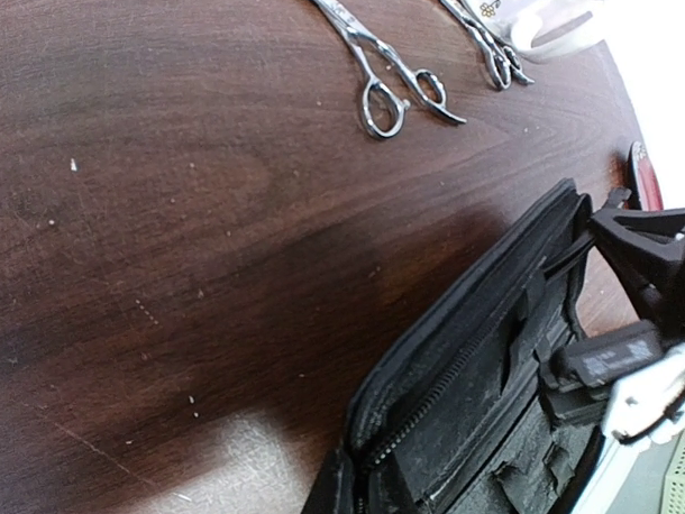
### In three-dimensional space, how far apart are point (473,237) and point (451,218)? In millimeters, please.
19mm.

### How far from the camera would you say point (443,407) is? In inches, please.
5.1in.

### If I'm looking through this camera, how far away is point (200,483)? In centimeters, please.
11.6cm.

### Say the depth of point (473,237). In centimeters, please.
20.2cm.

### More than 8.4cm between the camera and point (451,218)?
Yes.

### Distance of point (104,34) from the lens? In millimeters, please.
117mm.

